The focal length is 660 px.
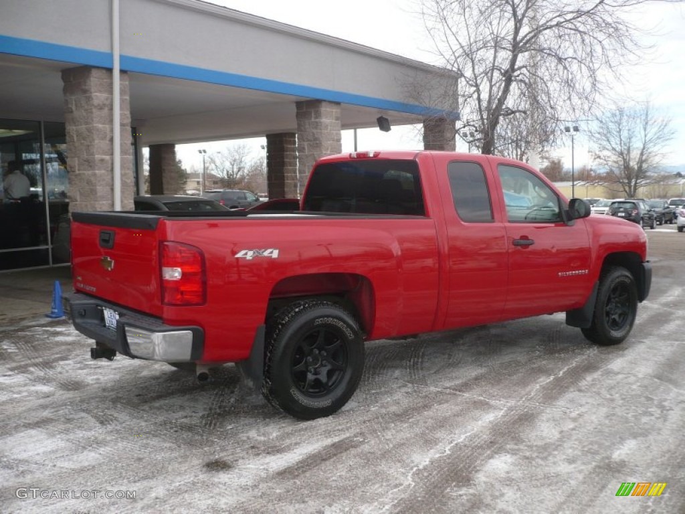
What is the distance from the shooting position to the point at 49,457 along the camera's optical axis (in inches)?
161

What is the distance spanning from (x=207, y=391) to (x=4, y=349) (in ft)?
9.47

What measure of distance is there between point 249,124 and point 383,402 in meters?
14.9

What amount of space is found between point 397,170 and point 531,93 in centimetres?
1053

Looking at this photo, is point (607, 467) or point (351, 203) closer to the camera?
point (607, 467)

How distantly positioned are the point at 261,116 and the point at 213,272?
1342 cm

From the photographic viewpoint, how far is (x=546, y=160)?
75.9 ft

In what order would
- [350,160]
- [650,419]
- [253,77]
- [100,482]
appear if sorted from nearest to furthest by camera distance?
[100,482] → [650,419] → [350,160] → [253,77]

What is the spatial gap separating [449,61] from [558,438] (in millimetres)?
12476

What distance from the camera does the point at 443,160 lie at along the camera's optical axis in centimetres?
557

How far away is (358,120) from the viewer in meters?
18.2

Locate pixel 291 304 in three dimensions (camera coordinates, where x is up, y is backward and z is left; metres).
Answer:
(-0.33, -4.60, 0.35)

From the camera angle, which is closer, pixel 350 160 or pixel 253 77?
pixel 350 160

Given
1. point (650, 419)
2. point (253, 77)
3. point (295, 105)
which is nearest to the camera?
point (650, 419)

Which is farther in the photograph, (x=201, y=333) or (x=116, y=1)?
(x=116, y=1)

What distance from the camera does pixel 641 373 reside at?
588 cm

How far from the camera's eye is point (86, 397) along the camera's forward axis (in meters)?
5.28

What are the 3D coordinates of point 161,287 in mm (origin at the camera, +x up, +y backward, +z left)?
(-185, -3998, 1099)

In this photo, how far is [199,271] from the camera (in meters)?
3.98

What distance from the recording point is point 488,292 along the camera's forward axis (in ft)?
18.5

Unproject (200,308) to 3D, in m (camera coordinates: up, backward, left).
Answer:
(-0.32, -4.02, 0.87)

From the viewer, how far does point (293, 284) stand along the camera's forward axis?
15.6 ft

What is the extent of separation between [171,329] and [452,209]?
2569 mm
